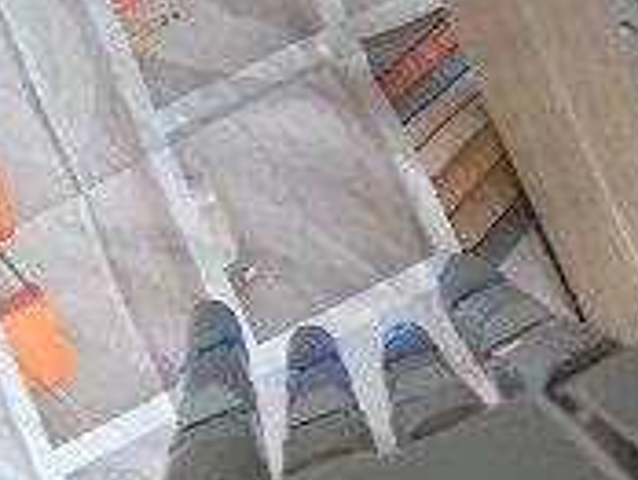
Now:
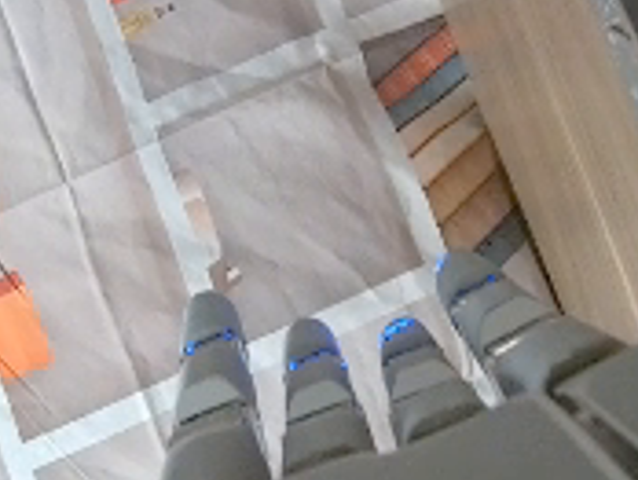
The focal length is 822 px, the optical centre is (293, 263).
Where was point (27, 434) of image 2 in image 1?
[56, 440]
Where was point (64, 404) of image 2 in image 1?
[91, 409]
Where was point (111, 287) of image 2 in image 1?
[132, 292]
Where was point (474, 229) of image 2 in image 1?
[482, 216]
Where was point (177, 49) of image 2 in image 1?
[184, 56]
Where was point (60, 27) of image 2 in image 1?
[67, 40]
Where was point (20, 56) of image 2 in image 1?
[28, 71]
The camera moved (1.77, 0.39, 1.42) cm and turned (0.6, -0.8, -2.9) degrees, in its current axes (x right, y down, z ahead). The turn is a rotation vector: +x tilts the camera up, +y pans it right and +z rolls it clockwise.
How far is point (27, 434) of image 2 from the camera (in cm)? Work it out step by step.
Same point in image 1: (56, 440)
Lens distortion: small, but non-square pixels can throw off triangulation
Depth ~ 55.5 cm
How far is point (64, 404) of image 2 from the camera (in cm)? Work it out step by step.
Same point in image 1: (91, 409)
Lens distortion: small, but non-square pixels can throw off triangulation
Depth ~ 55.3 cm
